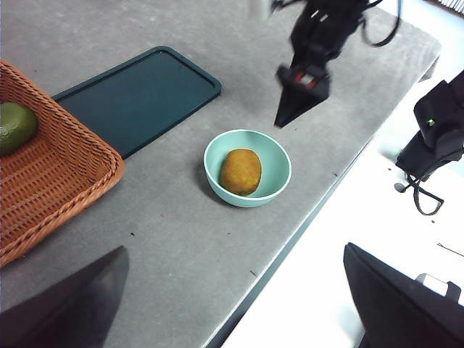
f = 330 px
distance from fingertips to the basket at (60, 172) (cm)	39.1
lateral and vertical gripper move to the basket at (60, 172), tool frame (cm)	left 23.4 and down 7.8
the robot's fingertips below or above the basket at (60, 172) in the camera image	below
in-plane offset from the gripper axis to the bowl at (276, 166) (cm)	right 5.5 and down 8.5
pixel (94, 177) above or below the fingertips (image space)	above
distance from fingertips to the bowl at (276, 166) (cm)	35.9
